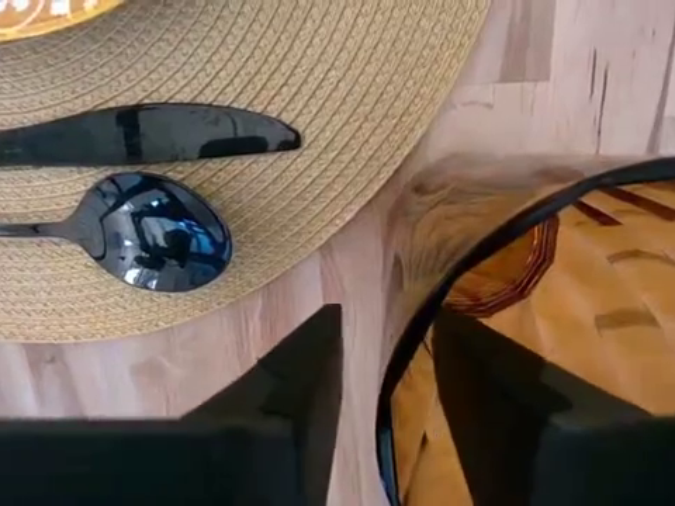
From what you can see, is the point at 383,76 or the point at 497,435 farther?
the point at 383,76

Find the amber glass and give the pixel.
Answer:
[573,323]

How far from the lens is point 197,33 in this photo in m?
0.16

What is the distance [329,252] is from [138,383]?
106mm

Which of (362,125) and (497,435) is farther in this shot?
(362,125)

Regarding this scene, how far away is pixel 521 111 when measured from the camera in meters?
0.16

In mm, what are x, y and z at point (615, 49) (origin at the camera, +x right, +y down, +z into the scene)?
(96, -70, 156)

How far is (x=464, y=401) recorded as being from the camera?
8.4cm

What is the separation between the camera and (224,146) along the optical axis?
16.6cm

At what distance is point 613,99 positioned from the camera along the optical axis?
16.1cm

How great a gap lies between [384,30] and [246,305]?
11.6cm

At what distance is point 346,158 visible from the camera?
0.17 metres

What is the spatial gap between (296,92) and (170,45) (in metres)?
0.04

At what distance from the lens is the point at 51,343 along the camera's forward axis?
19.7 cm

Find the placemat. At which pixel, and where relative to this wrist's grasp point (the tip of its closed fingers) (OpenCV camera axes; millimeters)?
(319, 211), offset (-19, -35, 66)

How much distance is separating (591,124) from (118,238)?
0.577ft

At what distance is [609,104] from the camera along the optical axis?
0.531 ft

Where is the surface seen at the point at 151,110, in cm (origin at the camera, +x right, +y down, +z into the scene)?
(-6.6, -5.1, 16.3)

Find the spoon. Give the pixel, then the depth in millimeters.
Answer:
(158, 232), 157 millimeters
